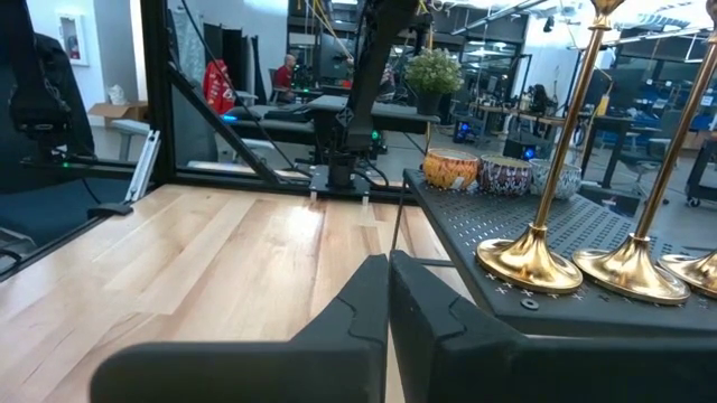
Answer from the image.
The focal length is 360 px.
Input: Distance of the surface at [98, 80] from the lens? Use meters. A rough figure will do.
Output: About 2.96 meters.
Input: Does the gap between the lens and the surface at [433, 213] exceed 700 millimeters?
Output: no
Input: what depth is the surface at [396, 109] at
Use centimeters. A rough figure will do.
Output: Close to 129 centimeters.
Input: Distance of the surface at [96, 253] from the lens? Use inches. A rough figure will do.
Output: It's 18 inches away.
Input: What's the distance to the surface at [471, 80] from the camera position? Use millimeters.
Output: The depth is 4036 millimeters.
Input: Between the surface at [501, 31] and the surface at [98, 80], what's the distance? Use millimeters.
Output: It's about 3953 millimeters.
